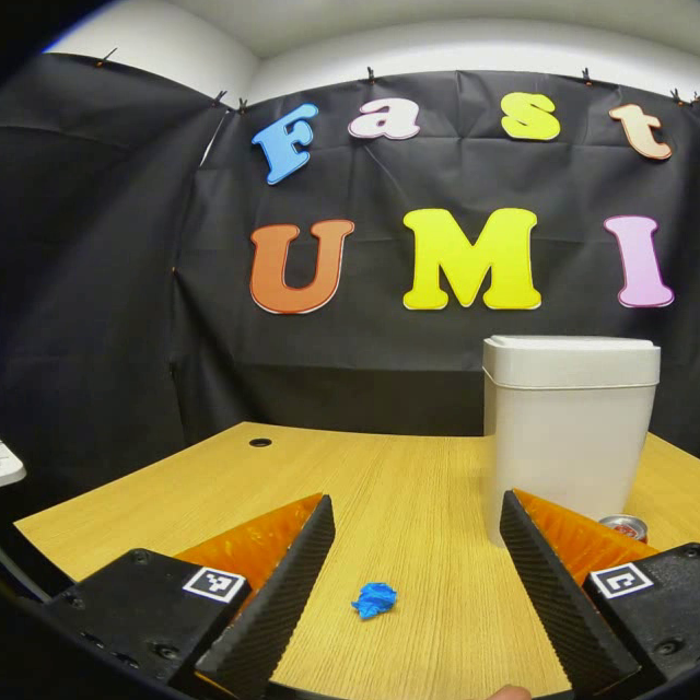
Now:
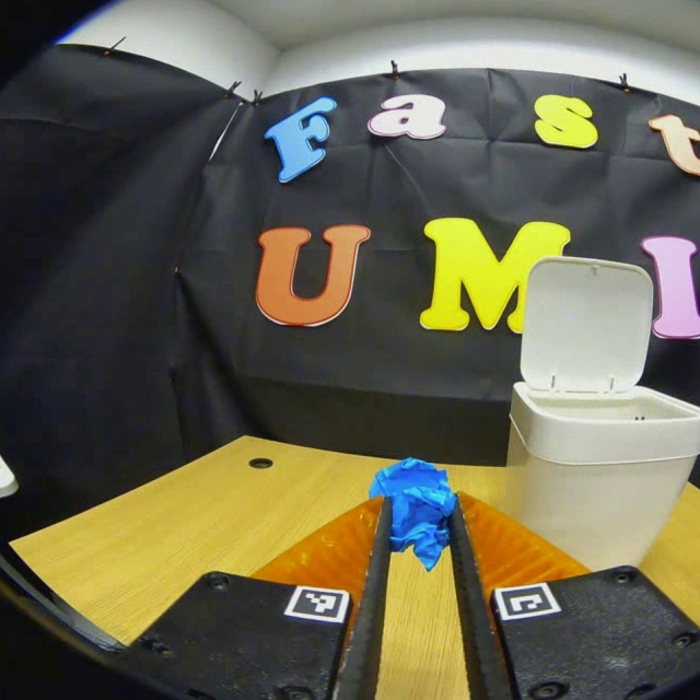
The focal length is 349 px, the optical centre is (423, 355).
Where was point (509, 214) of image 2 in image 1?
[479, 203]
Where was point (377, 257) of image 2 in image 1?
[362, 247]
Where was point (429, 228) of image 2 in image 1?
[407, 218]
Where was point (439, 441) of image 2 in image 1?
[425, 415]
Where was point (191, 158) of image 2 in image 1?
[184, 163]
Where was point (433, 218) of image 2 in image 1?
[411, 209]
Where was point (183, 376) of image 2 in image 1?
[182, 368]
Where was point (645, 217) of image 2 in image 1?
[608, 199]
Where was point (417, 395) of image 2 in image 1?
[404, 371]
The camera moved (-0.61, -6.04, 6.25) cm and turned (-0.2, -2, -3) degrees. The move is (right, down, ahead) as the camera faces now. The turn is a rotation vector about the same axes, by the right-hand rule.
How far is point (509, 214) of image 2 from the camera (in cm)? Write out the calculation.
In image 1: (479, 203)
Lens distortion: too large to triangulate
Estimated depth ≈ 75.0 cm
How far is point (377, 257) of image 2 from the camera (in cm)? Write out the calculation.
In image 1: (362, 247)
Lens distortion: too large to triangulate
Estimated depth ≈ 76.4 cm
